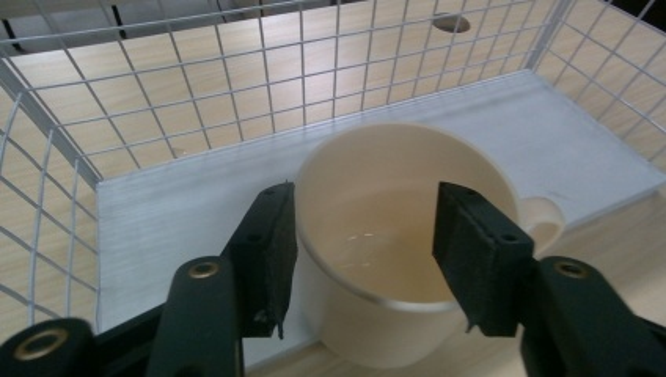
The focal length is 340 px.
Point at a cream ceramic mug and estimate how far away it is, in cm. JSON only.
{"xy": [373, 228], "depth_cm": 20.7}
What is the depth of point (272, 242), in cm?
7.7
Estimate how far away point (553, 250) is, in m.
0.23
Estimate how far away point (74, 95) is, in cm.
31.1
